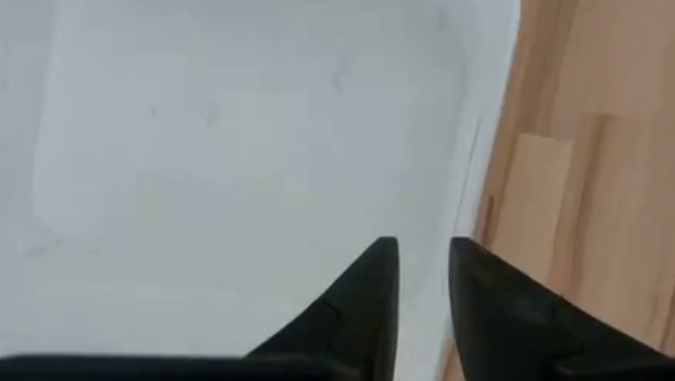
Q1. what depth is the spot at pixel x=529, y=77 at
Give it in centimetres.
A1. 35.9 centimetres

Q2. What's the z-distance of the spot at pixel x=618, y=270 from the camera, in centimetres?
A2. 35.7 centimetres

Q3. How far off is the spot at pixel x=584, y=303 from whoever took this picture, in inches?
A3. 14.4 inches

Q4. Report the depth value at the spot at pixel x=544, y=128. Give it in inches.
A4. 14.2 inches

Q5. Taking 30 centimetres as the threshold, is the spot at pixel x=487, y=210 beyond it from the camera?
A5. yes

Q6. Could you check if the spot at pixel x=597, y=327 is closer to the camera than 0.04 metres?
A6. no

